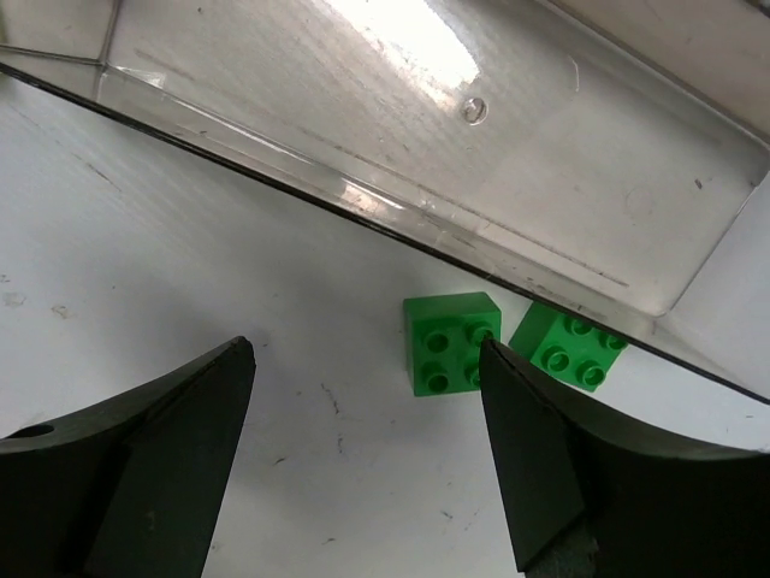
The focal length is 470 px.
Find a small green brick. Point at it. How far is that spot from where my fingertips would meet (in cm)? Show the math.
Where the fingertips would meet: at (365, 348), depth ≈ 14.9 cm
Small green brick: at (448, 325), depth ≈ 16.3 cm
Ahead = object depth - fingertip depth = 16.3 - 14.9 = 1.4 cm
Right of the fingertips ≈ 2.8 cm
Down from the fingertips ≈ -0.6 cm
Straight-line distance = √(ahead² + right² + down²) = √(1.4² + 2.8² + (-0.6)²) = 3.2 cm
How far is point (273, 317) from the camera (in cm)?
17.5
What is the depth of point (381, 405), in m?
0.19
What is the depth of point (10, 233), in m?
0.15
